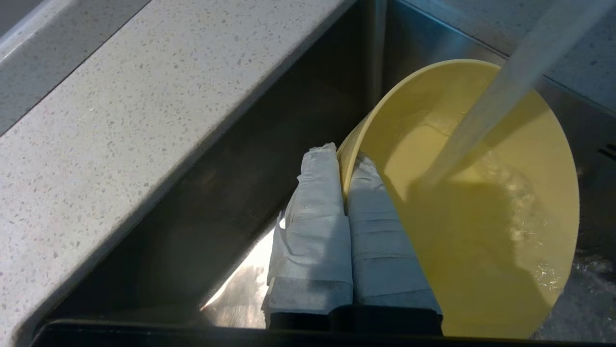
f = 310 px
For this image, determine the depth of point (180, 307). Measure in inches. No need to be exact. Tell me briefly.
Depth: 15 inches.
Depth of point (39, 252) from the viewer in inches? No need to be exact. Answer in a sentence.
It's about 9 inches away.
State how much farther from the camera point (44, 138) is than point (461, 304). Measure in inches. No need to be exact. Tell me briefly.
3 inches.
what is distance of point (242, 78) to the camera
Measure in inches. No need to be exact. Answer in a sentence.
That's 10 inches.
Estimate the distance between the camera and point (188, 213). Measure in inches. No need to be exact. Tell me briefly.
Around 11 inches.
